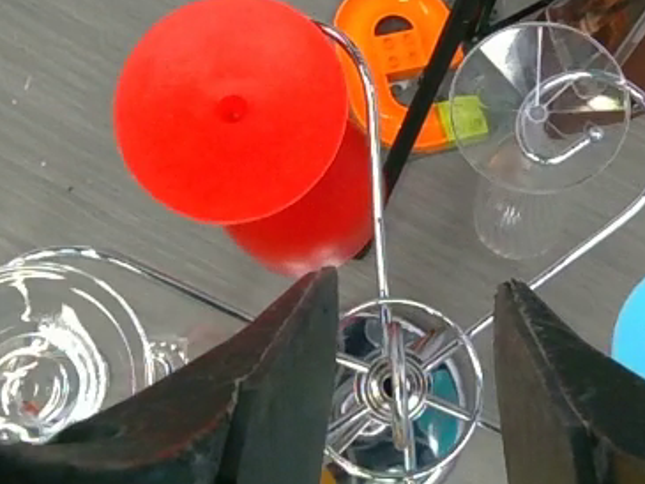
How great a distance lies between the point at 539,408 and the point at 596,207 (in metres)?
0.54

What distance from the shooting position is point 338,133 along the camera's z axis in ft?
0.80

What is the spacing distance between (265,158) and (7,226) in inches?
15.86

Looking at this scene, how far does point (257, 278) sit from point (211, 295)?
0.115ft

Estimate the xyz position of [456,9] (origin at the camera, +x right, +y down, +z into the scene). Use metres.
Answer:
(0.078, -0.135, 0.433)

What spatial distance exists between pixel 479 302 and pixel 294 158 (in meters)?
0.36

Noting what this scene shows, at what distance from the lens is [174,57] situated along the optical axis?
0.26 meters

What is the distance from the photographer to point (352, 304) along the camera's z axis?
1.877 feet

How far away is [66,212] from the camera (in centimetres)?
59.3

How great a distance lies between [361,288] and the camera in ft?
1.89

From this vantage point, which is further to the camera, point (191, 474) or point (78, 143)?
point (78, 143)

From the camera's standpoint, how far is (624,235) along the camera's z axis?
582mm

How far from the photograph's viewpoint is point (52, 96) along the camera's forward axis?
61.3 cm

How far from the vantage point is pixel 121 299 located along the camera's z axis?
1.881 ft

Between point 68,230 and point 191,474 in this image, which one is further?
point 68,230

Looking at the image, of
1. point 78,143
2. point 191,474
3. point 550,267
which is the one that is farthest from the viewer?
point 78,143

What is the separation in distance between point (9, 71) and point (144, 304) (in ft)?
0.70

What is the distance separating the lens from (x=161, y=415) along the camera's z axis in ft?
0.27

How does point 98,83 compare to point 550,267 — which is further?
point 98,83

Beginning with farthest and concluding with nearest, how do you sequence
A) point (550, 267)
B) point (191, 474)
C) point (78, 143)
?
point (78, 143)
point (550, 267)
point (191, 474)

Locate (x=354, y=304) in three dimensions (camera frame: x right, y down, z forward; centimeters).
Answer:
(2.5, 4.6, 57.2)

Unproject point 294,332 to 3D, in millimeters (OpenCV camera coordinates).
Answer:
(-4, 13, 111)

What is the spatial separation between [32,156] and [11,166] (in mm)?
17
